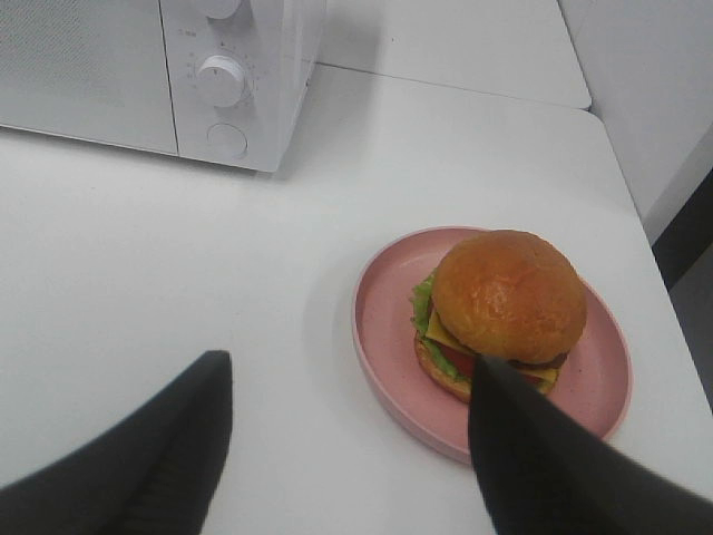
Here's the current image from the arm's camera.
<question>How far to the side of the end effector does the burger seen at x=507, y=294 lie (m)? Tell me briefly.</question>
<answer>About 0.092m to the right.</answer>
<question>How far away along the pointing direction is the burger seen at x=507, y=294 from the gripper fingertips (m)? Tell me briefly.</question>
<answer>0.191m ahead.</answer>
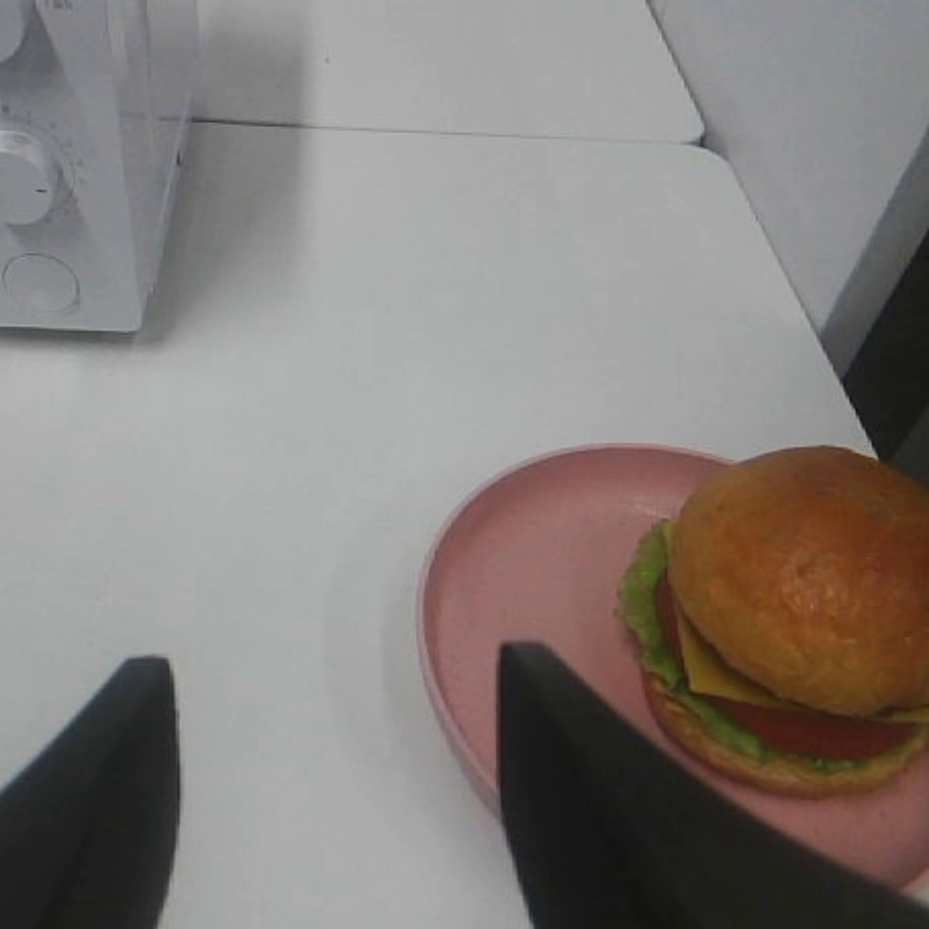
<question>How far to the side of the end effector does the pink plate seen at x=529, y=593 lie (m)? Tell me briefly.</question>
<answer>About 0.090m to the right.</answer>
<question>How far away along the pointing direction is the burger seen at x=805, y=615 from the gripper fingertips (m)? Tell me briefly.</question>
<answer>0.177m ahead.</answer>
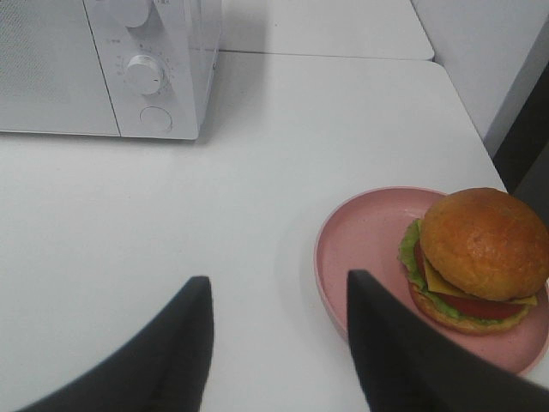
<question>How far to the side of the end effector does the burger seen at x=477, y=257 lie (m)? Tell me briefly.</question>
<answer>About 0.154m to the right.</answer>
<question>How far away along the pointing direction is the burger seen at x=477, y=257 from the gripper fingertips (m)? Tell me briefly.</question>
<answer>0.177m ahead.</answer>
